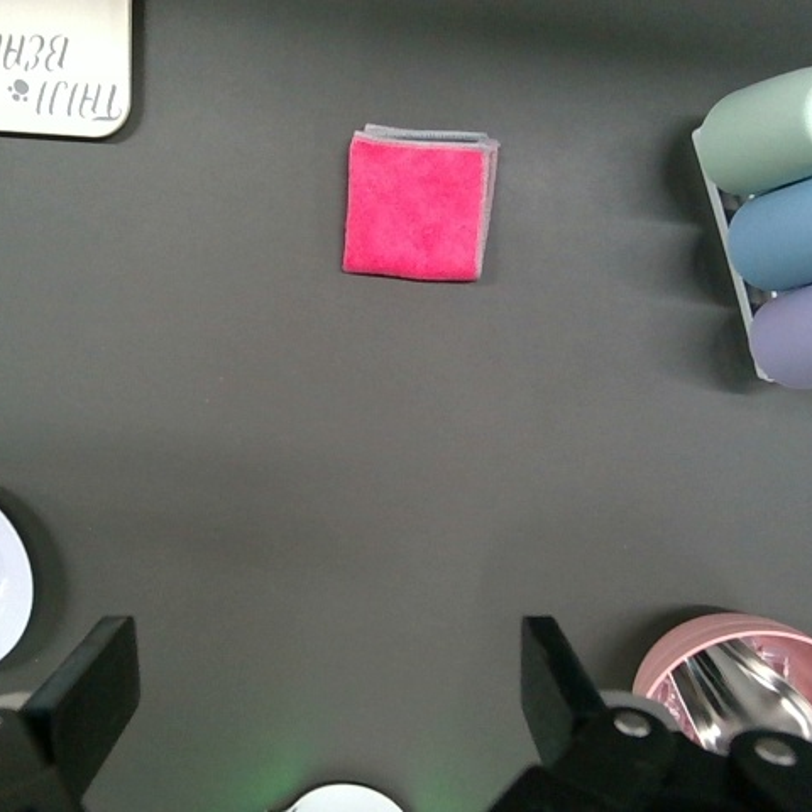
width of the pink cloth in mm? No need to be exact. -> 119
